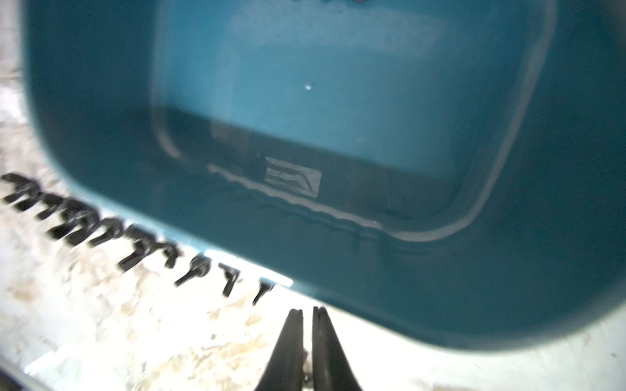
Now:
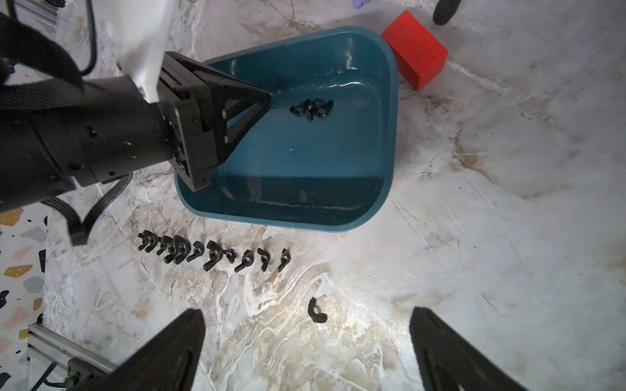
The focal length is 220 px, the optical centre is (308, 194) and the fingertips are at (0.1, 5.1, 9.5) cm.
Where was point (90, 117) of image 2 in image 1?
out of view
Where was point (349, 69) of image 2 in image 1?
out of view
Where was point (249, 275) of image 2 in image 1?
[201, 289]
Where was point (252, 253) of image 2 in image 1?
[209, 262]
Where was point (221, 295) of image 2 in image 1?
[152, 305]
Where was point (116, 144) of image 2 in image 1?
out of view
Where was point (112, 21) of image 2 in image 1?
out of view
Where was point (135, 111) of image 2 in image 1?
out of view
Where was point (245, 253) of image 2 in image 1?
[196, 258]
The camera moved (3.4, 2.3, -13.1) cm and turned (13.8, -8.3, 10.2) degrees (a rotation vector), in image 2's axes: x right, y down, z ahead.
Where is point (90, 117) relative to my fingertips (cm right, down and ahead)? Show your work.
Match in image 1: out of view, so can't triangulate
Depth ≈ 11.7 cm
Right of the camera ≈ -11.6 cm
Down from the camera ≈ -3.8 cm
From the fingertips = (right, down, depth) - fingertips = (-11.6, -3.8, 11.7) - (0.1, 5.1, 9.5) = (-11.7, -8.9, 2.2) cm
Between the fingers? no
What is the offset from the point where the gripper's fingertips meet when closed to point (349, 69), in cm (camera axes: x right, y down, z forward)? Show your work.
Match in image 1: out of view, so can't triangulate
Depth ≈ 23.0 cm
Right of the camera ≈ 4.3 cm
Down from the camera ≈ -12.2 cm
From the fingertips = (right, down, depth) - fingertips = (4.3, -12.2, 23.0) - (0.1, 5.1, 9.5) = (4.2, -17.3, 13.5) cm
Between the fingers? no
